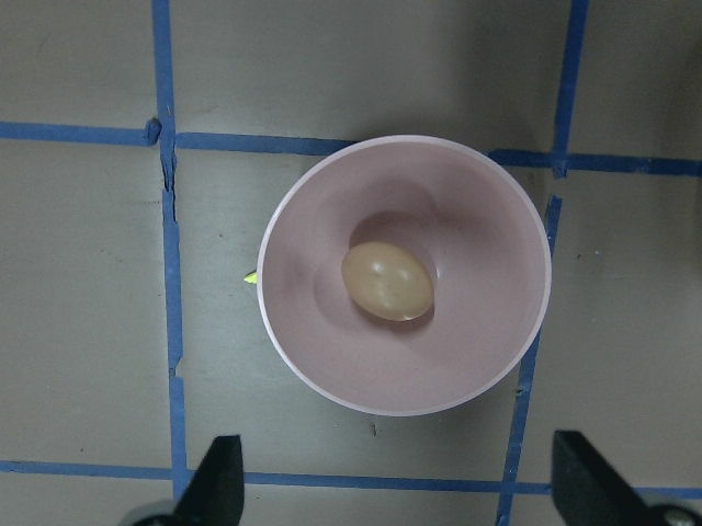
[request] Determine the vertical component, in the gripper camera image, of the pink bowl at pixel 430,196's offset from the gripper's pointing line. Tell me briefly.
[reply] Moving 0.083 metres up aligns it.
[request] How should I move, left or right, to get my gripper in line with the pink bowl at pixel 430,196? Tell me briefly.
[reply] Going by the photo, right.
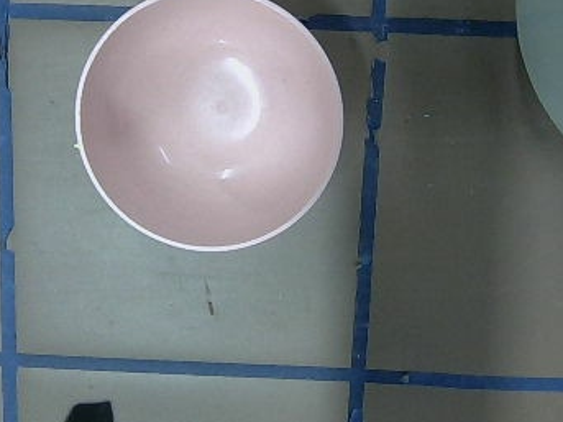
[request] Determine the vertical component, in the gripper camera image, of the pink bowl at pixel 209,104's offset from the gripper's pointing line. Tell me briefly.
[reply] Moving 0.050 metres up aligns it.
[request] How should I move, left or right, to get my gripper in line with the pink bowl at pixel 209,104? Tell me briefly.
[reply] Going by the photo, left.
